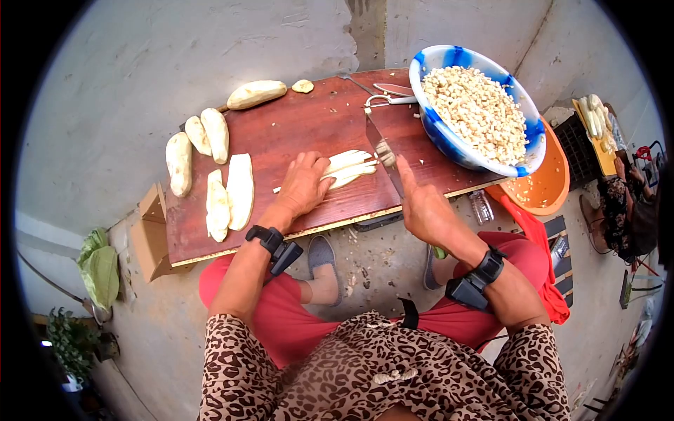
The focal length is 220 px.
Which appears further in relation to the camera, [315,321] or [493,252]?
[315,321]

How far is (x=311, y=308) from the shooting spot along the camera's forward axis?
682 mm

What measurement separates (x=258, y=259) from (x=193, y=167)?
1.279 ft

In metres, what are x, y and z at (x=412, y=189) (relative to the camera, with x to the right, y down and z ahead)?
(0.095, -0.039, 0.293)

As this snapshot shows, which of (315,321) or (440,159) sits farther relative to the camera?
(440,159)

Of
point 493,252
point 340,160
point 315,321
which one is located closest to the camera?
point 493,252

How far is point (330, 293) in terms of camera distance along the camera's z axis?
0.59m

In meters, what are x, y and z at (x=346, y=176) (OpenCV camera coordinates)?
(0.004, -0.083, 0.442)

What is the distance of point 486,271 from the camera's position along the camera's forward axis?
240 millimetres

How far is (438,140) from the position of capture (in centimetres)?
41.9

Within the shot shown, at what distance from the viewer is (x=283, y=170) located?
0.47 m

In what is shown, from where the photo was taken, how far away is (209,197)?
0.44 meters

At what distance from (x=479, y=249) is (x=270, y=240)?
310 millimetres

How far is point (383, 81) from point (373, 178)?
0.30 meters

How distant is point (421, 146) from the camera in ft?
1.52

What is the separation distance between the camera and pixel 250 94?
1.467 feet

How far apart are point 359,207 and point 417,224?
174mm

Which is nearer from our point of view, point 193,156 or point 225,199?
point 225,199

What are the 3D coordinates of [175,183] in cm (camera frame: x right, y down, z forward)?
(-43.3, -8.6, 42.1)

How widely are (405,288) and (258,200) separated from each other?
1.746ft

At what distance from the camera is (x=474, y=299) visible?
0.800ft

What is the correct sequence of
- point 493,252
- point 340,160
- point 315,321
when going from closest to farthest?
1. point 493,252
2. point 315,321
3. point 340,160

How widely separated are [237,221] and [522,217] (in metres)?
0.72
